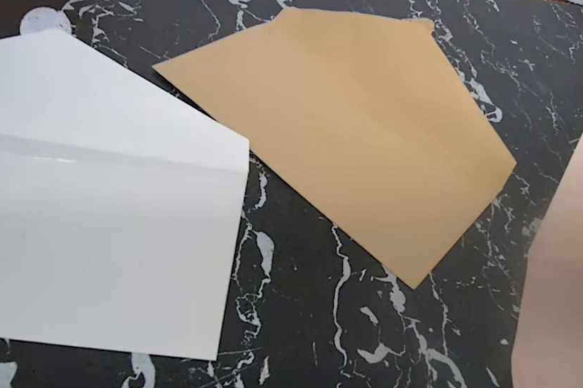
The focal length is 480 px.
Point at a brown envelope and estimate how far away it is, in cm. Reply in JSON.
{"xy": [341, 90], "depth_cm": 33.8}
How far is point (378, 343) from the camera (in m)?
0.236
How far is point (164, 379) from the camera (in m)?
0.202
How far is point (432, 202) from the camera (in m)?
0.298
